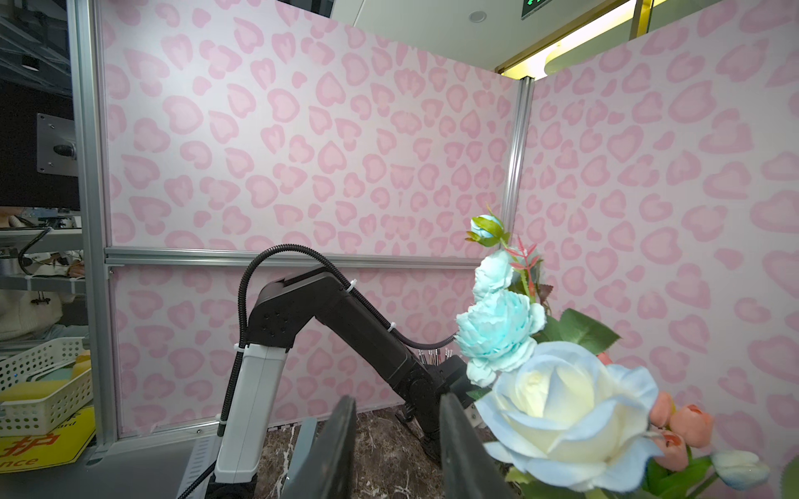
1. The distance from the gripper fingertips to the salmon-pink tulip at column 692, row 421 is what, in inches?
roughly 16.9 in
